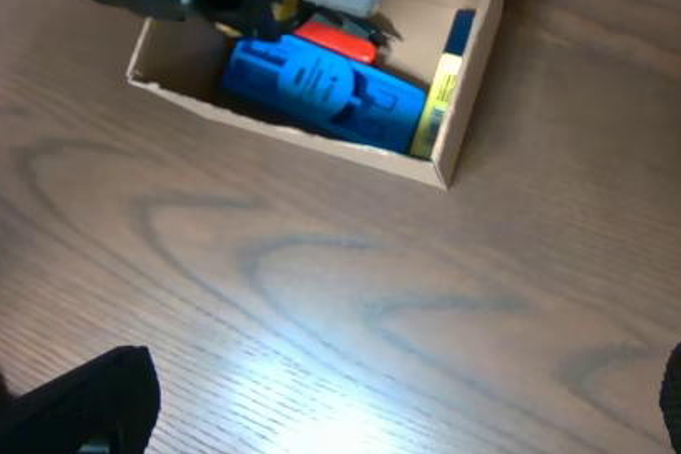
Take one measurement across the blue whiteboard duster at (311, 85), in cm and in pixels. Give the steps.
True span ≈ 14.1 cm
Edges: (233, 54), (414, 127)
Span in the image = √((414 - 233)² + (127 - 54)²) = 195 px
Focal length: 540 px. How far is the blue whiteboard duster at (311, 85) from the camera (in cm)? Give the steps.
Depth = focal length × true span / span in the image = 540 × 14.1 / 195 = 39.0 cm
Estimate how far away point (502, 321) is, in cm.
36.2
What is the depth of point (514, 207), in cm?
37.2
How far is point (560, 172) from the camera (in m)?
0.371
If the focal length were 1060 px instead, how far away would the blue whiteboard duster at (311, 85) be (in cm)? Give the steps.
Depth = focal length × true span / span in the image = 1060 × 14.1 / 195 = 76.6 cm
